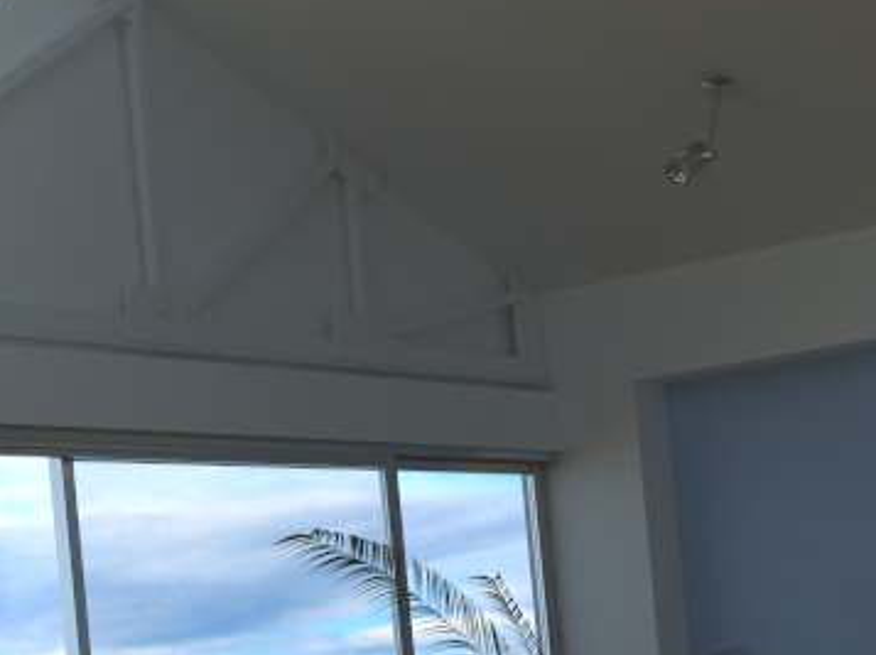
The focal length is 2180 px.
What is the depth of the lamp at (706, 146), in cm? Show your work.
Edge pixels: (725, 74), (678, 186)
Physical size ≈ 34.3 cm
Size in the image = √((725 - 678)² + (186 - 74)²) = 121 px
Depth = focal length · physical size / size in the image = 2180 · 34.3 / 121 = 618.0 cm
